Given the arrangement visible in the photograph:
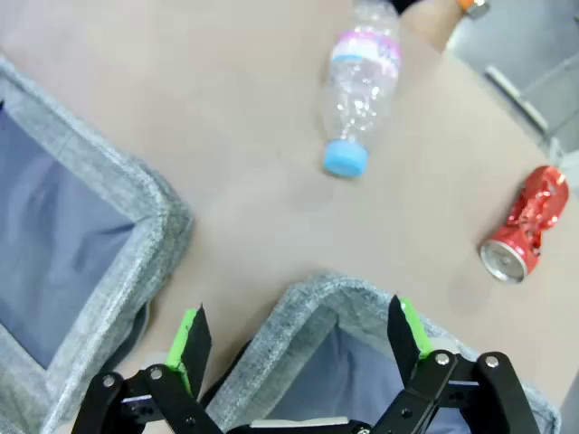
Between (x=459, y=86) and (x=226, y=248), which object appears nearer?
(x=226, y=248)

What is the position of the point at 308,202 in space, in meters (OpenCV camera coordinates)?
(0.017, -0.017, 0.258)

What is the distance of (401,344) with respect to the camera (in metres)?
0.115

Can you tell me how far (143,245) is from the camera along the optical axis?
0.165 metres

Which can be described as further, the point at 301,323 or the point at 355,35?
the point at 355,35

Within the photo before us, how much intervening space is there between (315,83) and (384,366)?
0.245 meters

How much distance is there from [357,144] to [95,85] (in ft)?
0.776

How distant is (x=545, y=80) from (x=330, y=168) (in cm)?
171.7

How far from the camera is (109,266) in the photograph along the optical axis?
8.83 inches

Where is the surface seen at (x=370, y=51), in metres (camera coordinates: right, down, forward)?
(0.066, -0.136, 0.230)

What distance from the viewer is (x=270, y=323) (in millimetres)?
213

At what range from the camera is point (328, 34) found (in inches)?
11.16

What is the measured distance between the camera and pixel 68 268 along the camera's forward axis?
0.221 m

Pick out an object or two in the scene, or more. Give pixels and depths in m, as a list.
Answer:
- table (208, 136): 0.255 m
- grey woven-fabric basket (312, 298): 0.182 m

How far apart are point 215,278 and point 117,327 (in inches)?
3.29

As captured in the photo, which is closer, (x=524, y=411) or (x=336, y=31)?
(x=524, y=411)

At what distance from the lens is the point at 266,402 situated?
221 mm

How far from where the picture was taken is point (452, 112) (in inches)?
11.44
